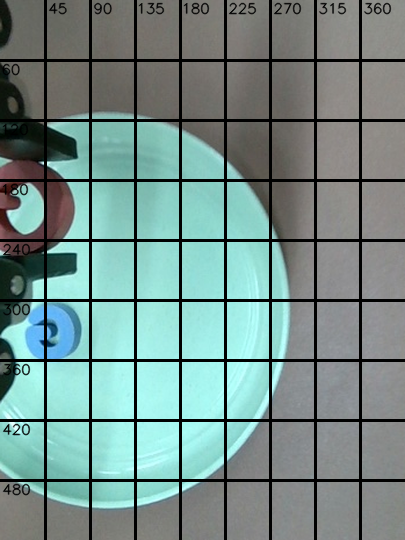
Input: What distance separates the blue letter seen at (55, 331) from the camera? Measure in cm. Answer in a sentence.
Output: The z-distance from the camera to the blue letter seen at (55, 331) is 25.3 cm.
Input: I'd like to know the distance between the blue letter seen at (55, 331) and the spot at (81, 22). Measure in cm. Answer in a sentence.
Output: The blue letter seen at (55, 331) and the spot at (81, 22) sit about 18.1 cm from each other.
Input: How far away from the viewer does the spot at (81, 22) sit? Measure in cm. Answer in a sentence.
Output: From the lens, the spot at (81, 22) is about 25.7 cm away.
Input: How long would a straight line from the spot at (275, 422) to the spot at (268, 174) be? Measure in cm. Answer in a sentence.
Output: As the crow flies, the spot at (275, 422) to the spot at (268, 174) is 12.9 cm.
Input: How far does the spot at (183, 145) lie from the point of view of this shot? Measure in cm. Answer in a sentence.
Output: The spot at (183, 145) appears at a camera distance of 22.4 cm.
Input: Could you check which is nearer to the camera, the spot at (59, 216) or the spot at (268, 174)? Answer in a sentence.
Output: Depth-wise, of the spot at (59, 216) and the spot at (268, 174), the nearer is the spot at (59, 216).
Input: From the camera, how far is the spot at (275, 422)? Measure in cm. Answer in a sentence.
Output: From the viewpoint of this photo, the spot at (275, 422) is 23.5 cm away.
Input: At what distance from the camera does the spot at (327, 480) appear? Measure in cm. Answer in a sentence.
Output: The spot at (327, 480) sits 23.0 cm from the camera.
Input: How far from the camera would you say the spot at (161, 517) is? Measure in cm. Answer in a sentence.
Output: Looking through the camera, the spot at (161, 517) is about 25.0 cm away.
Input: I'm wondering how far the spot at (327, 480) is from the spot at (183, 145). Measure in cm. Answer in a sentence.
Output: The distance separating the spot at (183, 145) and the spot at (327, 480) is roughly 18.3 cm.
